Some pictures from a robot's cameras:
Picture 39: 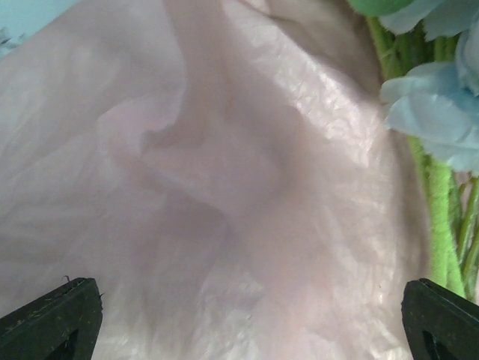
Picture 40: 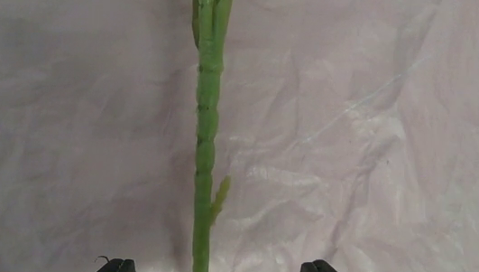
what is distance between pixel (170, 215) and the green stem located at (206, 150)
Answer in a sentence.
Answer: The vector from pixel (170, 215) to the green stem located at (206, 150) has a length of 0.023 m.
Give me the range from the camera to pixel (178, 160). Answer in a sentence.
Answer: Pixel (178, 160) is at a depth of 0.119 m.
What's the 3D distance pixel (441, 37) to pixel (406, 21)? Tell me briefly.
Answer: Straight-line distance, pixel (441, 37) to pixel (406, 21): 0.018 m.
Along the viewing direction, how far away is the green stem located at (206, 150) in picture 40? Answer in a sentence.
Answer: Relative to the camera, the green stem located at (206, 150) in picture 40 sits at a depth of 0.116 m.
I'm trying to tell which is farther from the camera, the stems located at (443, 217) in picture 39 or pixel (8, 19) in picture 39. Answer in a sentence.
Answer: Of the stems located at (443, 217) in picture 39 and pixel (8, 19) in picture 39, the one farther from the camera is the stems located at (443, 217) in picture 39.
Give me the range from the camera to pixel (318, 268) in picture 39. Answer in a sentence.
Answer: Seen from the camera, pixel (318, 268) in picture 39 lies at a depth of 0.137 m.
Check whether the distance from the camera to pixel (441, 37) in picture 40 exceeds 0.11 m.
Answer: yes
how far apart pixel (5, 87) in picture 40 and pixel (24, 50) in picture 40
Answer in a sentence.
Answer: Measured point to point, pixel (5, 87) in picture 40 and pixel (24, 50) in picture 40 are 0.011 m apart.
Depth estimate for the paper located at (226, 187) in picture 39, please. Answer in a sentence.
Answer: Relative to the camera, the paper located at (226, 187) in picture 39 sits at a depth of 0.118 m.
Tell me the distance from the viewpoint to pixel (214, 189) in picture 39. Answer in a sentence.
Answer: The z-distance from the camera to pixel (214, 189) in picture 39 is 0.115 m.
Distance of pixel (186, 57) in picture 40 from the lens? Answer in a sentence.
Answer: The camera sees pixel (186, 57) in picture 40 at a depth of 0.120 m.
